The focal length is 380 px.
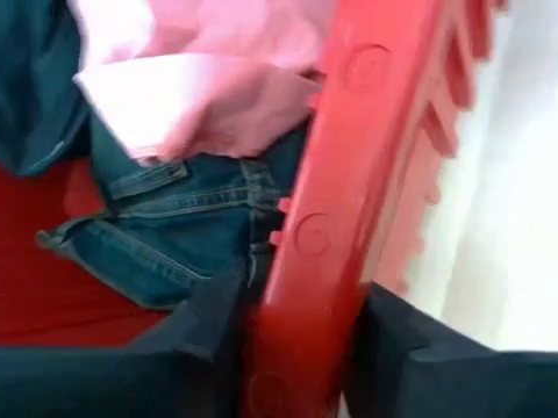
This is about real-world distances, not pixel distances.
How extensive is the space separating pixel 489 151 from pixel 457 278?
0.300 ft

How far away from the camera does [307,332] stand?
0.249 feet

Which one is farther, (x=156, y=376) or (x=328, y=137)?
(x=328, y=137)

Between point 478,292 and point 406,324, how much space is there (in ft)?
0.759

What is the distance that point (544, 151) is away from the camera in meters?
0.260

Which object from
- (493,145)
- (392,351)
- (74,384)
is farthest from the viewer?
(493,145)

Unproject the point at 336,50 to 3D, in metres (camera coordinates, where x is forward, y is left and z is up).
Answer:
(0.077, -0.011, 0.032)

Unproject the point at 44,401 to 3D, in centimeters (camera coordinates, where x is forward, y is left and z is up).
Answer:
(3.4, 2.2, -1.8)

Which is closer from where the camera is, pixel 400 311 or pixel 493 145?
pixel 400 311

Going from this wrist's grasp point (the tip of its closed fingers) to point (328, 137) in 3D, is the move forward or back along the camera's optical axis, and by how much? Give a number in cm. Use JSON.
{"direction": "back", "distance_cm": 3.3}

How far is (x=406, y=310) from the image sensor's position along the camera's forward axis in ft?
0.241

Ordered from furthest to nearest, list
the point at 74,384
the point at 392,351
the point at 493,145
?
the point at 493,145 > the point at 392,351 > the point at 74,384

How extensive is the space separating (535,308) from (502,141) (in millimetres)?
113

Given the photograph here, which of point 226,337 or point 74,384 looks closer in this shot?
point 74,384

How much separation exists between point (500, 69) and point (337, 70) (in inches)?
10.04

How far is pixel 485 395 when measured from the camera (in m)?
0.043

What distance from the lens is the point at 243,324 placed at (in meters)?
0.080

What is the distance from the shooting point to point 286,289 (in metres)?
0.077

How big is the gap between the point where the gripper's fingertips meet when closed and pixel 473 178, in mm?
217

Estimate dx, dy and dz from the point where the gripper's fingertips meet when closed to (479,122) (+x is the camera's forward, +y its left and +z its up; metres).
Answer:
(0.168, -0.140, 0.082)

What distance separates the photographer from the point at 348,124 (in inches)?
3.01

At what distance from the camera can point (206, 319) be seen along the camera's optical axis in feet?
0.219

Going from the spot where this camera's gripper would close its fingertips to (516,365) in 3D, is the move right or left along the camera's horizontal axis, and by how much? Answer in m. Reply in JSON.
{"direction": "right", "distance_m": 0.022}

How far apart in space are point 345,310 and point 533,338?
0.238 metres

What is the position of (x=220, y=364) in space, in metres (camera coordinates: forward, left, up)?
(0.060, 0.010, -0.025)

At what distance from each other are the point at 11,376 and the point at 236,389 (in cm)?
5.2

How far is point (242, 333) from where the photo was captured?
79 mm
